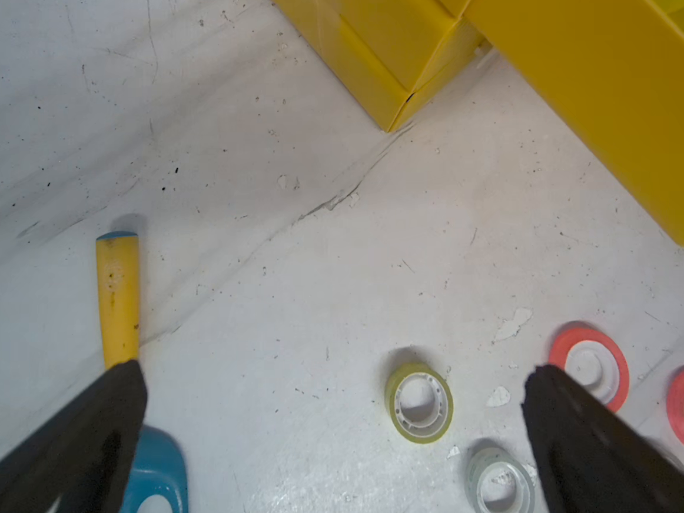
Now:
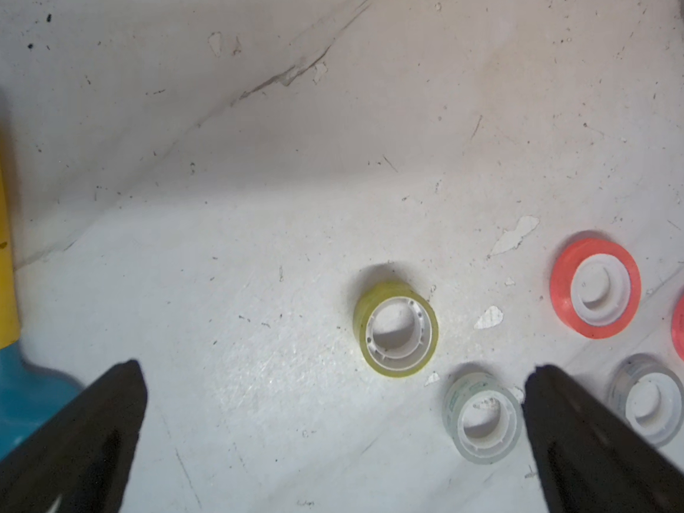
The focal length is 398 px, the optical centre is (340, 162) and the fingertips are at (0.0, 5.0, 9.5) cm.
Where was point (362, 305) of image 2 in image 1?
[391, 381]
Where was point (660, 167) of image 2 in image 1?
[631, 267]
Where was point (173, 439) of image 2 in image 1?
[242, 496]
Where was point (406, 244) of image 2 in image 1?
[424, 331]
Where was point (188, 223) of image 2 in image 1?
[259, 312]
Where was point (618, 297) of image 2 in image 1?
[610, 381]
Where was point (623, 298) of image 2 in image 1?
[614, 381]
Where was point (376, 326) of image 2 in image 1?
[403, 400]
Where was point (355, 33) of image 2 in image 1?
[378, 171]
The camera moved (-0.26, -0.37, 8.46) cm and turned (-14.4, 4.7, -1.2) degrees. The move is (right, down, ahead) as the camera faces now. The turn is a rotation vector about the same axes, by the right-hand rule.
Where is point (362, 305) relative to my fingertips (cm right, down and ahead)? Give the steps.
In image 1: (391, 381)
Lens distortion: small, but non-square pixels can throw off triangulation
Depth: about 21.2 cm
Right of the camera: about 1.2 cm
Down from the camera: about 7.1 cm
Offset = (right, down, depth) - fingertips = (1.2, 7.1, 21.2) - (0.0, 5.0, 9.5) = (1.2, 2.1, 11.7) cm
Is that point where the fingertips would close? no
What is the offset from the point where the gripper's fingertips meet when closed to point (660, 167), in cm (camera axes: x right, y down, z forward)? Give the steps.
In image 1: (631, 267)
Lens distortion: small
Without the rotation = (631, 267) rotated by (14.4, -4.7, 1.2) degrees = (574, 167)
Disparity in x = 574 - 660 = -86 px
Pixels from centre = 574 - 340 = 234 px
Depth = (focal length * move right - pixels from centre * move ahead) / disparity = (398 * (-0.26) - 234 * 8.46) / (-86) = (-103.48 - 1979.64) / (-86) = -2083.12 / (-86) = 24.2 cm
Right of the camera = (x - centre x) * depth / focal length = (660 - 340) * 24.2 / 398 = 19.5 cm
Down from the camera = (y - centre y) * depth / focal length = (167 - 162) * 24.2 / 398 = 0.3 cm
Offset = (right, down, depth) - fingertips = (19.5, 0.3, 24.2) - (0.0, 5.0, 9.5) = (19.5, -4.7, 14.7) cm
Is that point where the fingertips would close? no
